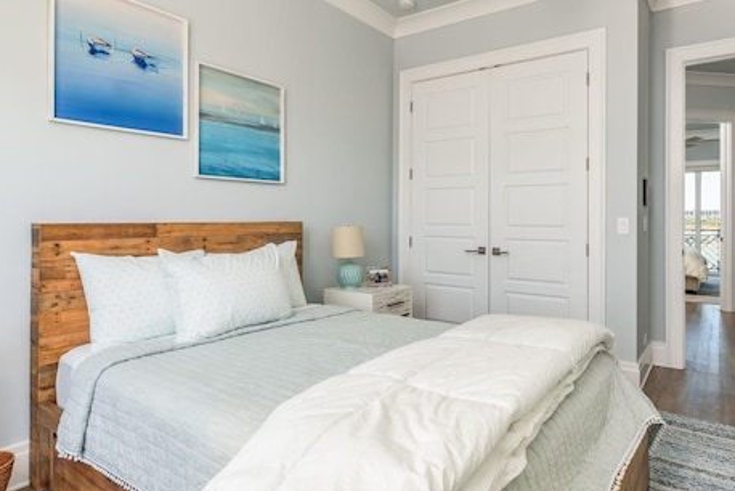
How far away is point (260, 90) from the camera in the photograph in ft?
10.3

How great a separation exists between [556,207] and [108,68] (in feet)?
9.70

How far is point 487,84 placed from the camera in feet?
12.7

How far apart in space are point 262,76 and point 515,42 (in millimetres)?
1956

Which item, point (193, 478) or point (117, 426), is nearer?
point (193, 478)

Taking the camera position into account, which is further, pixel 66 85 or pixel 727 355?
pixel 727 355

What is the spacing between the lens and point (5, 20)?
2043mm

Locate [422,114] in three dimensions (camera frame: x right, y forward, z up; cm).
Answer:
(48, 423, 114)

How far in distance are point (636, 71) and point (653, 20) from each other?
0.94 meters

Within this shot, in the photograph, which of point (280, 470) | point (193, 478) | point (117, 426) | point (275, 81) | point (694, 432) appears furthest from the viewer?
point (275, 81)

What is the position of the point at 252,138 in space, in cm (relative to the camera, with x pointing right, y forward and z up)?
(-72, 313, 68)

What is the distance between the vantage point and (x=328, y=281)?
3.79m

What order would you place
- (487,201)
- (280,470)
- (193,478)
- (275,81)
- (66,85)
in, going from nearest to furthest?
(280,470), (193,478), (66,85), (275,81), (487,201)

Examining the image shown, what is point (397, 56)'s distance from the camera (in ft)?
14.3

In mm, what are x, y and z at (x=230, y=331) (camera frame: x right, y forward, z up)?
(-609, 2259, -376)

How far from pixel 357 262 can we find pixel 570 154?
180cm

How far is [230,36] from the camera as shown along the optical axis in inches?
116

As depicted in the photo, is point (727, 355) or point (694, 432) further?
point (727, 355)

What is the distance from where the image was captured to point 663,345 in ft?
12.7

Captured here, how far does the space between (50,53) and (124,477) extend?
177cm

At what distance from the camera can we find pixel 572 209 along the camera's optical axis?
3529 mm

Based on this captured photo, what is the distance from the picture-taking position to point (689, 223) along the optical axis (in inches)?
333

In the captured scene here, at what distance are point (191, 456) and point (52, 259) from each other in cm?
126
